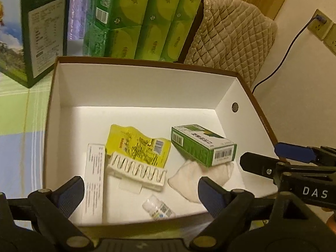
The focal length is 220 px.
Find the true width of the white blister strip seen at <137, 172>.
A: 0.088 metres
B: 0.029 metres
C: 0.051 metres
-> B
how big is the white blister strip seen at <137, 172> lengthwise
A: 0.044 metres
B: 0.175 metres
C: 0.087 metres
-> C
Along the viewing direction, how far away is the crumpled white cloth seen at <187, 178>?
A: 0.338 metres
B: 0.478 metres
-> A
